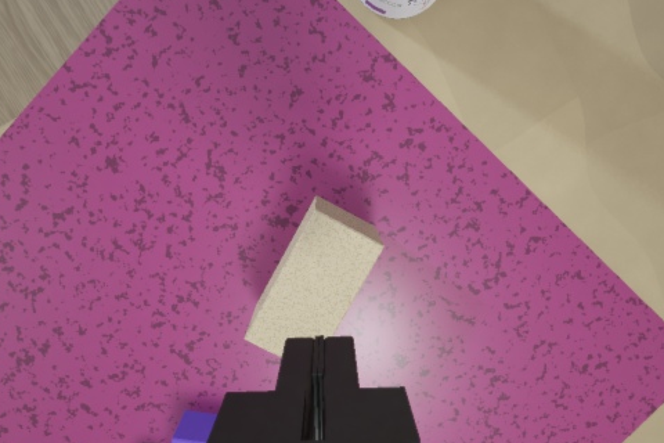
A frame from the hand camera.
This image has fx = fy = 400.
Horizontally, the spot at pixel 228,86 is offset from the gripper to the left.
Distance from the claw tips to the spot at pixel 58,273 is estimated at 18.0 centimeters.
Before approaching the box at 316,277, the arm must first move 0.3 centimeters left and 1.0 centimeters up.
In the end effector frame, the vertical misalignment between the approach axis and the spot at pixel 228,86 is 10.5 centimeters up.
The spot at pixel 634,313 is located 21.6 centimeters from the end effector's fingertips.
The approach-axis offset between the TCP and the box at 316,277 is 5.7 centimeters.
